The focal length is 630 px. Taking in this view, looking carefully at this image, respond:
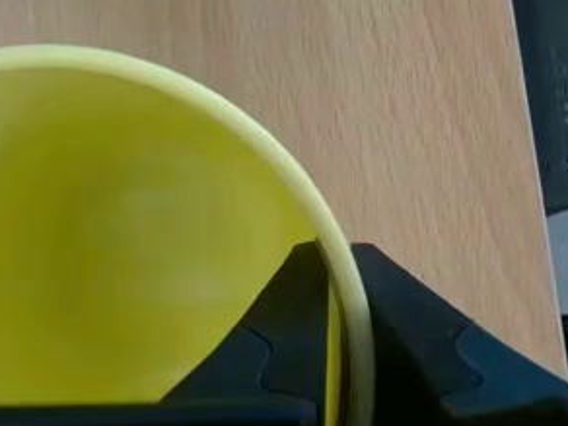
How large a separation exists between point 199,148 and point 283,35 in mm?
60

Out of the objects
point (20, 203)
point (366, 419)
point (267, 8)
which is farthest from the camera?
point (267, 8)

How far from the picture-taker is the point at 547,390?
6.2 centimetres

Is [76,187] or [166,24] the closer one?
[76,187]

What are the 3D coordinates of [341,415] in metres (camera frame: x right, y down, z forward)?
(0.008, 0.027, 0.086)

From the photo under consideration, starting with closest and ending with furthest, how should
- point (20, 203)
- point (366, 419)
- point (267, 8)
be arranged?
point (366, 419) < point (20, 203) < point (267, 8)

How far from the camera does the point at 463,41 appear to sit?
171mm

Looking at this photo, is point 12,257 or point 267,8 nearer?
point 12,257

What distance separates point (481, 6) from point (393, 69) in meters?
0.029

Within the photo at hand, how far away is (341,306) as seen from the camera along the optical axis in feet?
0.289

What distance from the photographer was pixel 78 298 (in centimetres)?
14.6

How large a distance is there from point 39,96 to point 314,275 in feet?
0.163

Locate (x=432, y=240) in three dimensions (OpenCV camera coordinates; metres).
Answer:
(0.042, 0.007, 0.179)

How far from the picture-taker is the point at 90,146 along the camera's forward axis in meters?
0.123

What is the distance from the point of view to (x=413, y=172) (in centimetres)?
17.6

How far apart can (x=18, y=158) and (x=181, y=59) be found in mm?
70

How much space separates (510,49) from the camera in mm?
171

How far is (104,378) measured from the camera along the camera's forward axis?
0.143 metres

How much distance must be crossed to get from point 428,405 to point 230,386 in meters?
0.019

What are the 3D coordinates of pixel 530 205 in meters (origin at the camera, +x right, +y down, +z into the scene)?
(0.069, -0.002, 0.177)

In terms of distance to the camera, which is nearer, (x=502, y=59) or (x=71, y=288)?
(x=71, y=288)

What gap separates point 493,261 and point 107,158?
0.110 meters

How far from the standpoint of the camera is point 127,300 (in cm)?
14.8
